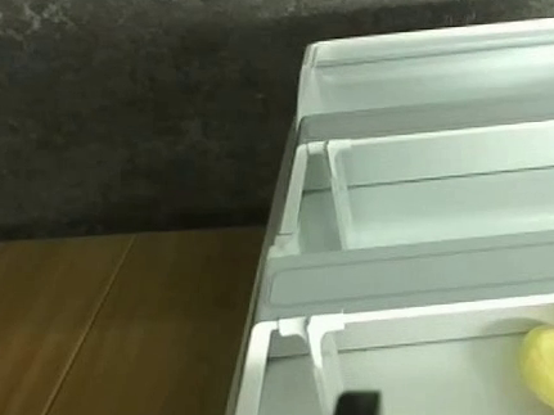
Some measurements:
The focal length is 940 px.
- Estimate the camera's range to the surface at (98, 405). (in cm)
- 112.9 cm
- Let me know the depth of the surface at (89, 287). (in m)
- 1.427 m
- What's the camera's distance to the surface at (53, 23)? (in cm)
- 158.3 cm
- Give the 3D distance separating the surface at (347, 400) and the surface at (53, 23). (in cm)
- 150.5 cm
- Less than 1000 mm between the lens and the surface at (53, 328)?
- no
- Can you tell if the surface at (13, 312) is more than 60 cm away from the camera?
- yes
